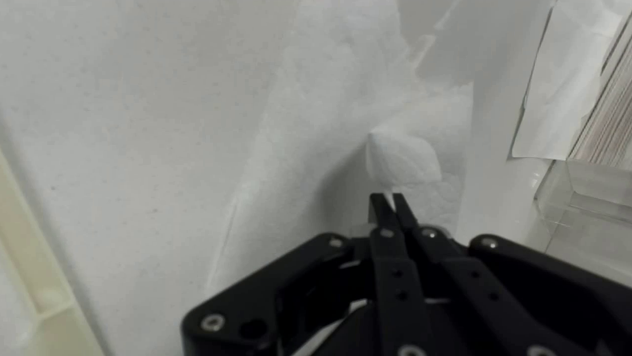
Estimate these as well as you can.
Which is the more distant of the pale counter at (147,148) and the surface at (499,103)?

The surface at (499,103).

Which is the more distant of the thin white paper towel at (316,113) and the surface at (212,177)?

The thin white paper towel at (316,113).

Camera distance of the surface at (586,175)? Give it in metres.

0.386 metres.

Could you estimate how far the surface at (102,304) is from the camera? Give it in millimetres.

129 millimetres.

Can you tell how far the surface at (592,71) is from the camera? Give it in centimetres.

38.7 centimetres.

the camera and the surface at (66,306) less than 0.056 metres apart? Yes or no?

No.

